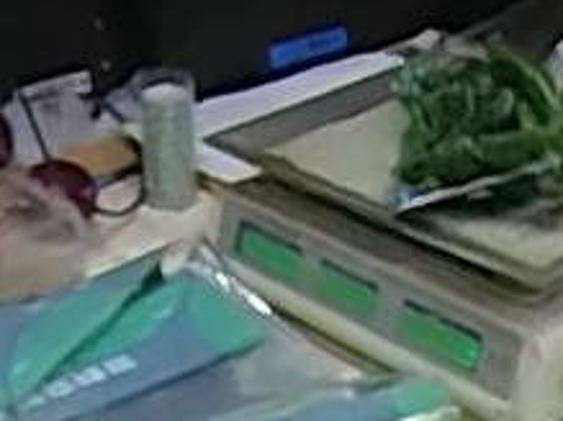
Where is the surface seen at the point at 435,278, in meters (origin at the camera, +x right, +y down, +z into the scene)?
(0.100, 0.044, 0.948)

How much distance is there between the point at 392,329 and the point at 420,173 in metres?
0.105

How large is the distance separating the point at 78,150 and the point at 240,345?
1.011 ft

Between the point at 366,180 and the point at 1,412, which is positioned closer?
the point at 1,412

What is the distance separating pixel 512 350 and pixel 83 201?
0.399 metres

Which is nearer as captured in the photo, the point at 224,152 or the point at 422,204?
the point at 422,204

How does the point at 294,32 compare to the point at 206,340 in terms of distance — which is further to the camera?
the point at 294,32

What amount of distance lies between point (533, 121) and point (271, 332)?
0.229 m

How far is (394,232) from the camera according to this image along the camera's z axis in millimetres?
942

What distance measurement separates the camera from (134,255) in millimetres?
1096

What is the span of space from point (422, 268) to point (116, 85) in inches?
14.82

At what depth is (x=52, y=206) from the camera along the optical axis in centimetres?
109.4

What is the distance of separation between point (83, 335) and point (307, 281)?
0.537 ft

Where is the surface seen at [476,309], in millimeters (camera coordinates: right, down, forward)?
(123, 62, 922)

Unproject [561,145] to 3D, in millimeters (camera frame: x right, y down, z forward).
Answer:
(178, -42, 934)

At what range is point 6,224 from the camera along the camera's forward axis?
3.483 ft

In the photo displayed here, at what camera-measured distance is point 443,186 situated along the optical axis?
93.0 centimetres

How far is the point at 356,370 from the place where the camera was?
0.963m

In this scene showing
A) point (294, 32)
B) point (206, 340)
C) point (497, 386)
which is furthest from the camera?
point (294, 32)

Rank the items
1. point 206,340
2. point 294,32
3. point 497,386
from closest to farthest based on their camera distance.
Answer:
point 497,386 < point 206,340 < point 294,32

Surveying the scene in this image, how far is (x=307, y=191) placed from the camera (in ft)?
3.319

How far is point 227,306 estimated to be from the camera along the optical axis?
1.042 m

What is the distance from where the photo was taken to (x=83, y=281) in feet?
3.482
